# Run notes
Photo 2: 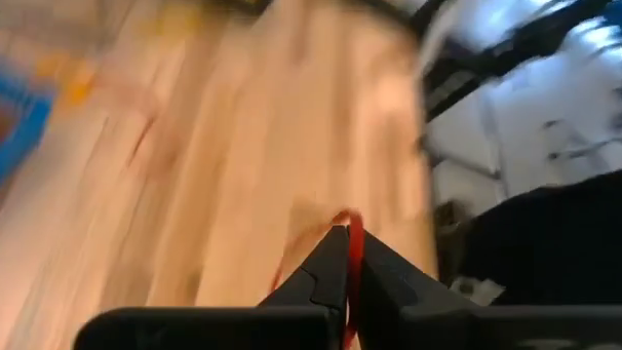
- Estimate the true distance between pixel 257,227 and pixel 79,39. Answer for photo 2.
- 289 millimeters
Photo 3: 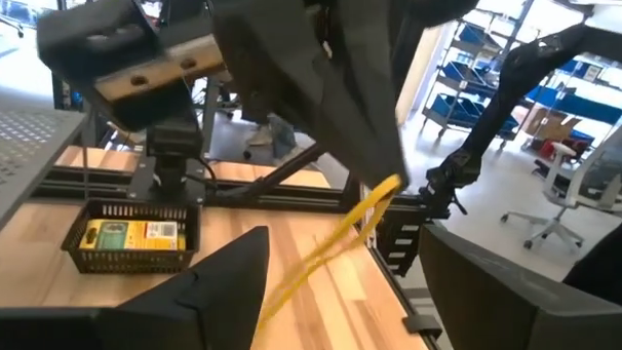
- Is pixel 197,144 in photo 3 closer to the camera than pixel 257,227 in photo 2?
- No
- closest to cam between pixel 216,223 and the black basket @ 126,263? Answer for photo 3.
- The black basket @ 126,263
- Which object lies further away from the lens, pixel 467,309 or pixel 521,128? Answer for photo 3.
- Pixel 521,128
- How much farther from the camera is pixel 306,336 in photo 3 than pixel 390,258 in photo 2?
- 347 millimeters
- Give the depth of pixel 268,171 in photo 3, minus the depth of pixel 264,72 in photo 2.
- 300 millimeters
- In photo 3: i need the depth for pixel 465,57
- 4166 millimeters
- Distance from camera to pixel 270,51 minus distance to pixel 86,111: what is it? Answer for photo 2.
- 154 millimeters
